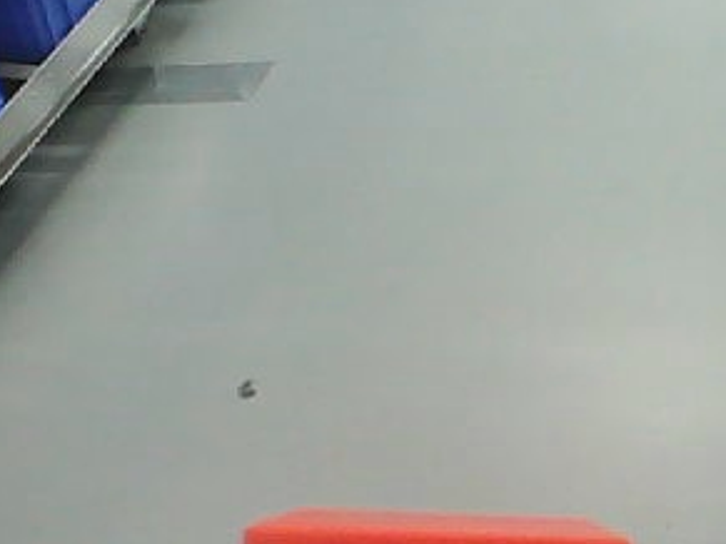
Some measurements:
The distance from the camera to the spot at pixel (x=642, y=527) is 1318 mm.
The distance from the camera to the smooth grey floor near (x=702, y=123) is 1833 mm.
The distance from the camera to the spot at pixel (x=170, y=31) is 2590 mm.
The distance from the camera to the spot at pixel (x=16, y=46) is 2099 mm.
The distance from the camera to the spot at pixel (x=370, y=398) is 1594 mm.
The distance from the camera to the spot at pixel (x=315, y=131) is 2135 mm.
